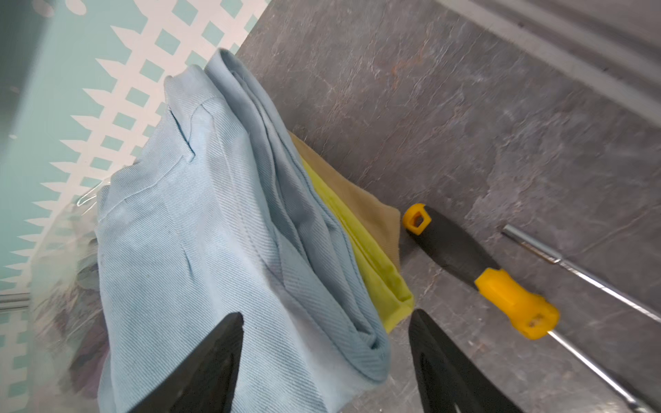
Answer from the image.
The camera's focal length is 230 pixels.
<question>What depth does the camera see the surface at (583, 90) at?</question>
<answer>Roughly 16.6 centimetres</answer>
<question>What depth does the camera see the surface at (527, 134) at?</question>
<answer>Roughly 17.9 centimetres</answer>
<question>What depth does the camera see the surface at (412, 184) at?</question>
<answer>Roughly 21.9 centimetres</answer>
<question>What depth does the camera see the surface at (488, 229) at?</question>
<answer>Roughly 18.1 centimetres</answer>
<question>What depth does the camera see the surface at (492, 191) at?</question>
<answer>Roughly 18.4 centimetres</answer>
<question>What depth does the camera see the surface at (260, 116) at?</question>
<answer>Roughly 16.8 centimetres</answer>
